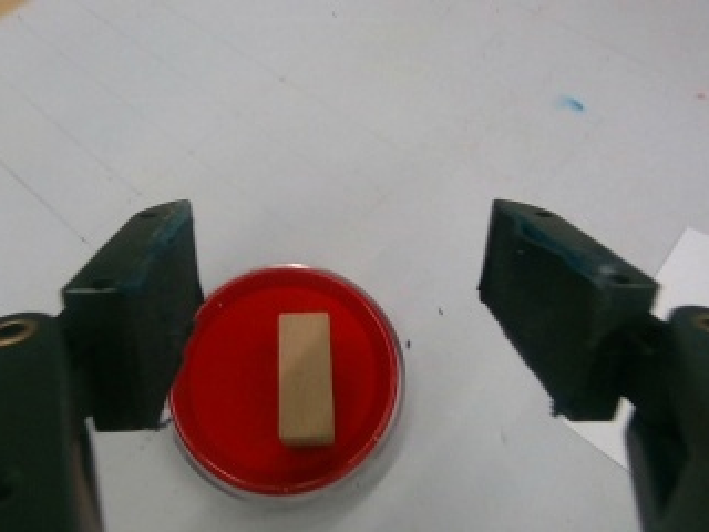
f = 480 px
What is the distance between the camera and the round red dish at (235, 389)?
A) 19.6in
B) 3.4in
C) 10.9in
D) 6.1in
Answer: D)
Estimate how far from the lens the small wooden block at (306, 375) is.
A) 2.8in
B) 5.3in
Answer: B)
Tell me which of pixel (368, 98) and pixel (415, 411) is more distant from the lens.
A) pixel (368, 98)
B) pixel (415, 411)
Answer: A)
Tell me the distance from the viewpoint to pixel (353, 422).
A) 2.6in
B) 5.9in
C) 3.9in
Answer: B)
Tell me the distance from the viewpoint to pixel (87, 100).
A) 18.0in
B) 4.3in
C) 8.8in
D) 36.8in
Answer: C)
